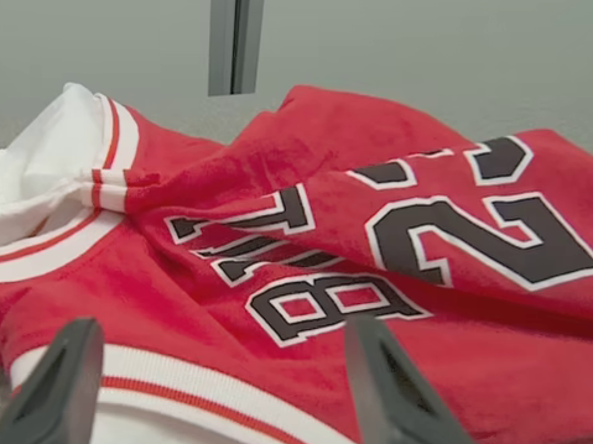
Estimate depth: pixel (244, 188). 9.7 in
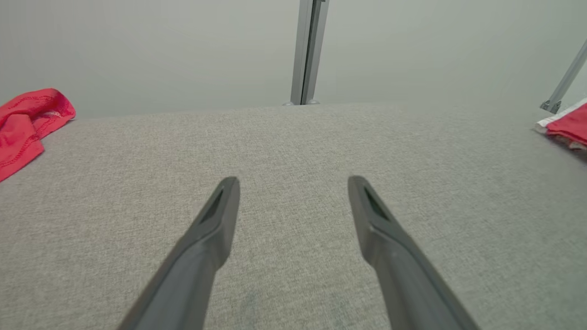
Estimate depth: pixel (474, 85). 33.2 in
